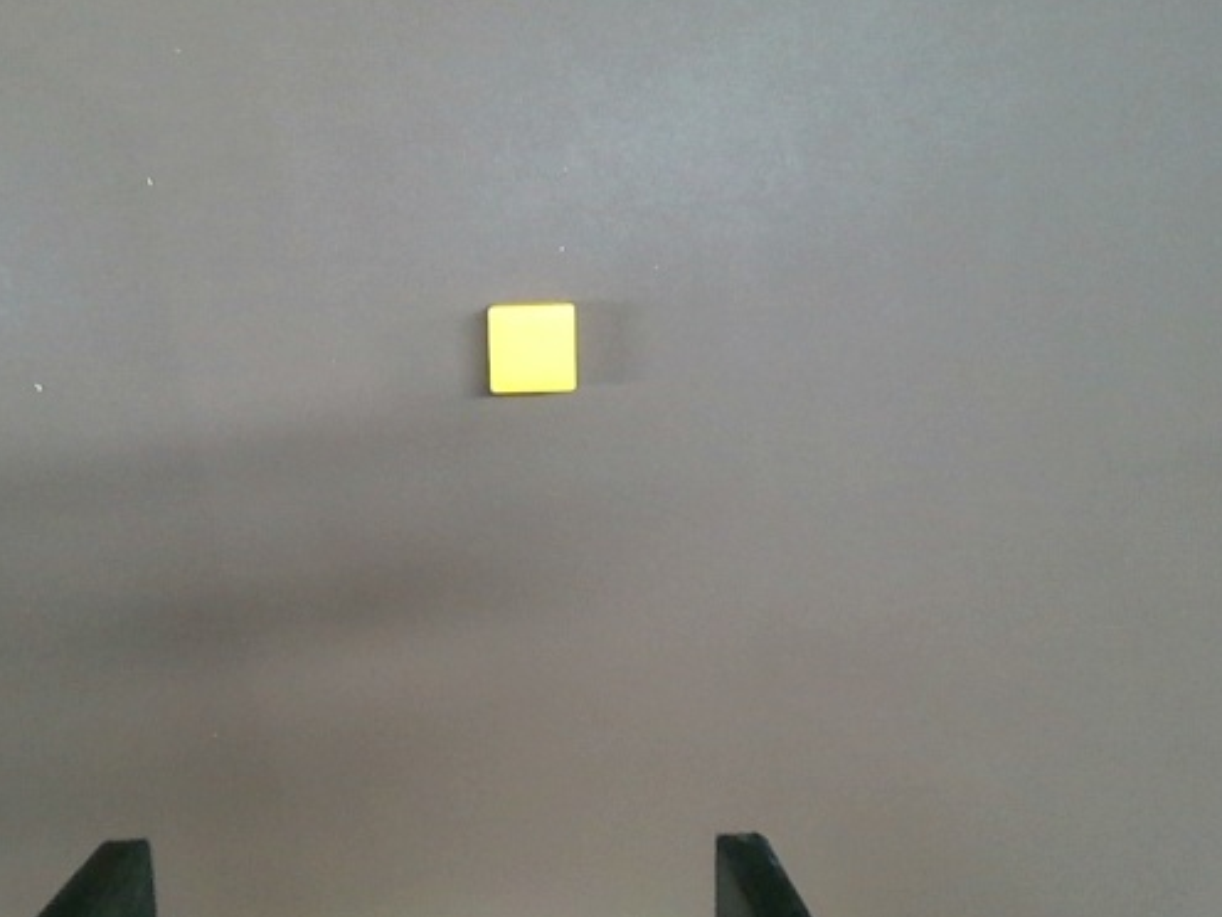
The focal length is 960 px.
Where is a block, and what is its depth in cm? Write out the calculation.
Pixel: (528, 334)
Edges: (533, 304), (533, 393)
Size in the image = 393 − 304 = 89 px
True size ≈ 5.0 cm
Depth = focal length × true size / size in the image = 960 × 5.0 / 89 = 53.9 cm
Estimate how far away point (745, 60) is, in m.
0.55
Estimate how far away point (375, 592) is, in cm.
63.9
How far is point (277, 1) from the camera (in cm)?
55.1
